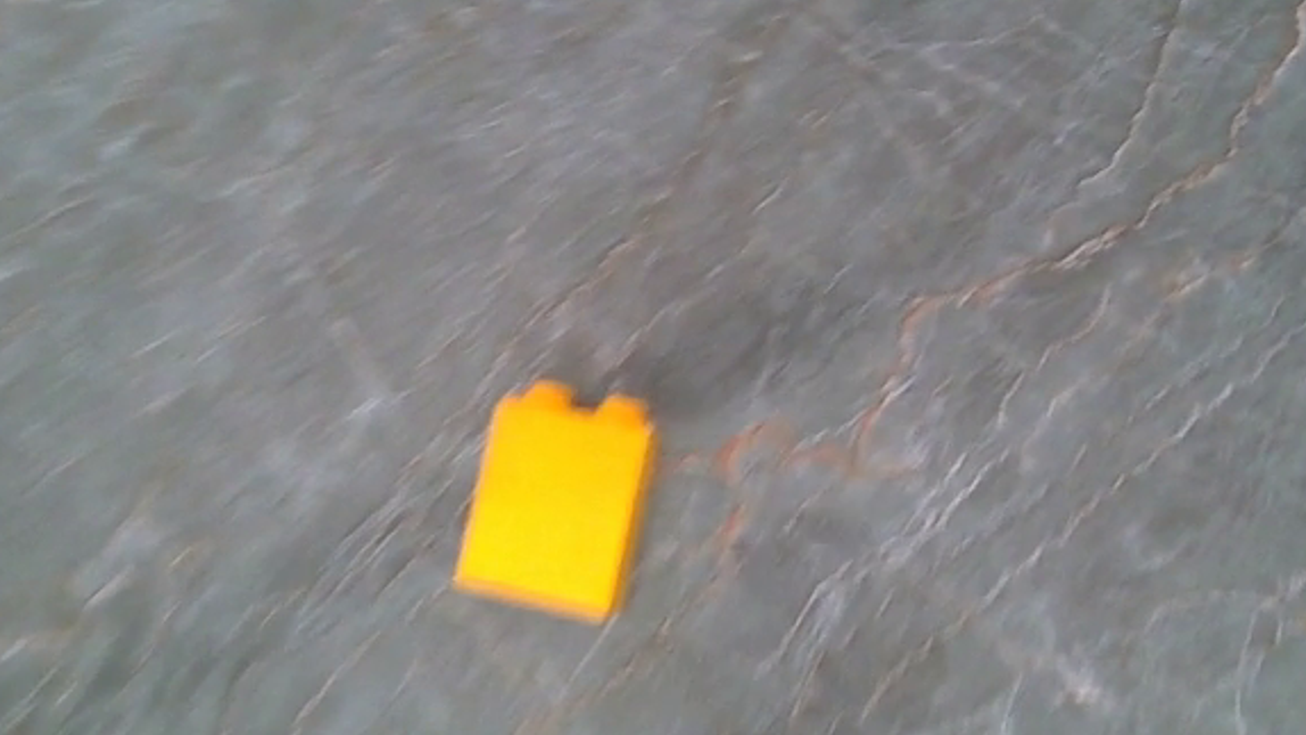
* **width (the small yellow block near (554, 529)):** 33 millimeters
